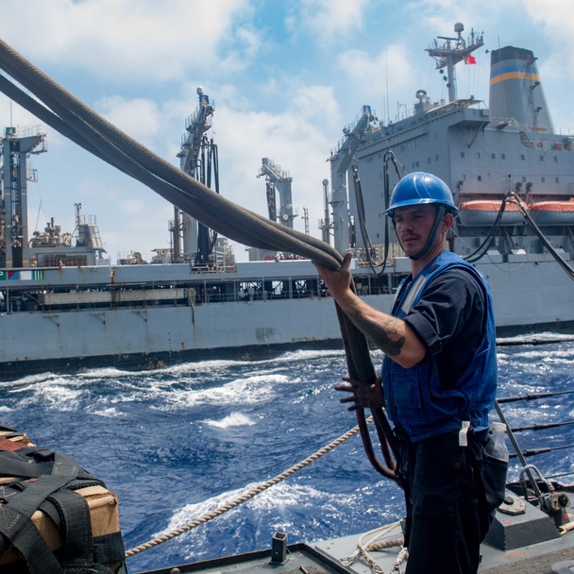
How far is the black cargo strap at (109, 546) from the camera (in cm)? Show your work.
Endpoints: (93, 547), (124, 547)
True size ~ 8.2 cm
Size in pixels = 124 - 93 = 31 px
Focal length ~ 560 px
Depth = focal length * true size / size in pixels = 560 * 8.2 / 31 = 148.1 cm
